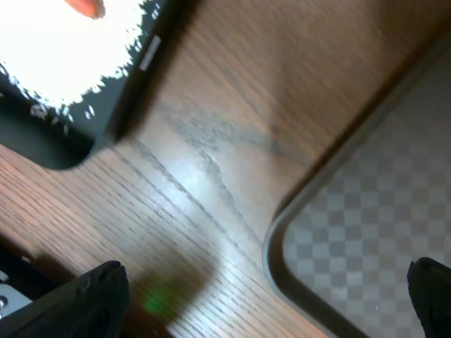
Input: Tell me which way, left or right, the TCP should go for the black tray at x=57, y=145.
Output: left
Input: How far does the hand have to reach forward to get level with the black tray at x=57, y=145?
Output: about 12.8 centimeters
